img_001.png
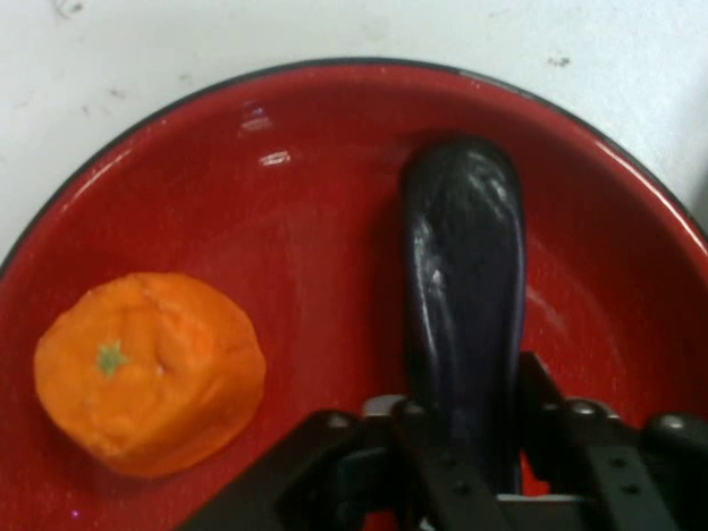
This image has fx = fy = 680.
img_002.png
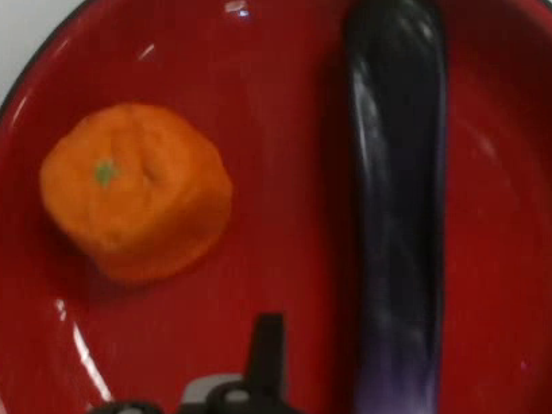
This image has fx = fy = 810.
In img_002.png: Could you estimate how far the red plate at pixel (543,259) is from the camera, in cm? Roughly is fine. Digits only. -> 29
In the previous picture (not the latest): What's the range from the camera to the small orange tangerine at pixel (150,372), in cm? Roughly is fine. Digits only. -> 20
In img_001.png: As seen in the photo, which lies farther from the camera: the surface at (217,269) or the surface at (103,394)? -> surface at (217,269)
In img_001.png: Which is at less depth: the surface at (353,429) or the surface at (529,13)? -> surface at (353,429)
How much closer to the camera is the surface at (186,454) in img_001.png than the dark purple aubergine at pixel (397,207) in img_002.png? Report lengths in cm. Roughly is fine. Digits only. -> 8
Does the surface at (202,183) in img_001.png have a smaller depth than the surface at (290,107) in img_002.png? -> Yes.
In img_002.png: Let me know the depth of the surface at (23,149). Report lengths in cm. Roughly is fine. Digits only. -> 31
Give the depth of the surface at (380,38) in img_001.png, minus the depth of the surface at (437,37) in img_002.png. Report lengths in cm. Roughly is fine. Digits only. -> -5
